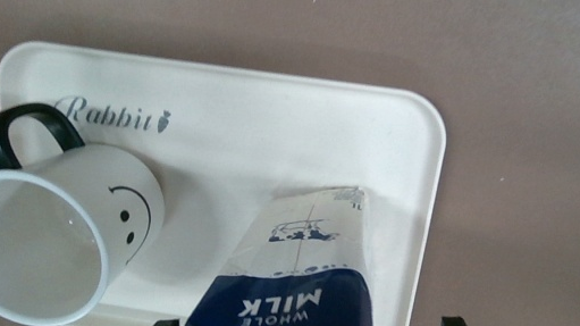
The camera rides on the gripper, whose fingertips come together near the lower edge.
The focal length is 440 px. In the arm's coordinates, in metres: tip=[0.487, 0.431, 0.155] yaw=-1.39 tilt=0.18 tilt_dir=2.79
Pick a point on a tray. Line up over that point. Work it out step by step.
Tray: pixel (229, 138)
Going straight down, the gripper lands at: (310, 325)
Gap right in the image ≈ -0.077 m
Gap up in the image ≈ 0.040 m
Image right, in the arm's axes = (cos(yaw), sin(yaw)) = (cos(-1.39), sin(-1.39)) = (0.180, -0.984)
Image up, in the arm's axes = (-sin(yaw), cos(yaw)) = (0.984, 0.180)
Move = gap right × image right + gap up × image up = -0.077 × (0.180, -0.984) + 0.040 × (0.984, 0.180) = (0.026, 0.083) m
Target = tip + move = (0.487, 0.431) + (0.026, 0.083) = (0.513, 0.514) m
Length of the move = √(0.026² + 0.083²) = 0.087 m
Already lined up (within 0.02 m)? 0.087 ≥ 0.02, so no
